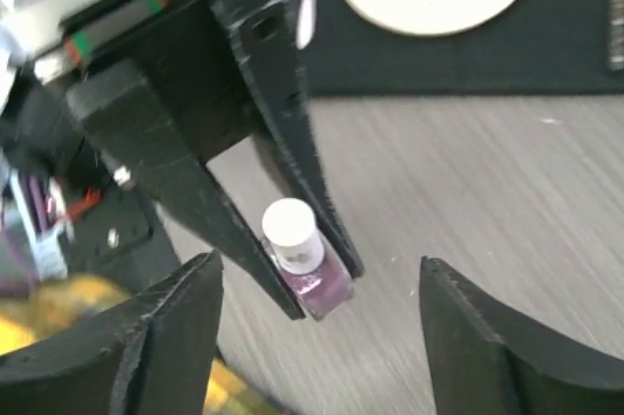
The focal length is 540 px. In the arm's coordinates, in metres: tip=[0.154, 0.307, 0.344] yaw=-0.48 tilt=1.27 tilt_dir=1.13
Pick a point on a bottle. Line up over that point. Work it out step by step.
Bottle: pixel (293, 232)
Where the gripper would land: (335, 303)
Error right in the picture ≈ -0.008 m
Error up in the picture ≈ 0.011 m
Picture right, in the arm's axes = (cos(yaw), sin(yaw)) = (cos(-0.48), sin(-0.48)) = (0.887, -0.462)
Picture up, in the arm's axes = (-sin(yaw), cos(yaw)) = (0.462, 0.887)
Move = error right * picture right + error up * picture up = -0.008 * (0.887, -0.462) + 0.011 * (0.462, 0.887) = (-0.002, 0.013) m
New position = tip + move = (0.154, 0.307) + (-0.002, 0.013) = (0.152, 0.320) m
Distance to move = sqrt((-0.002)^2 + 0.013^2) = 0.013 m
Lined up before moving (within 0.02 m)? 0.013 < 0.02, so yes
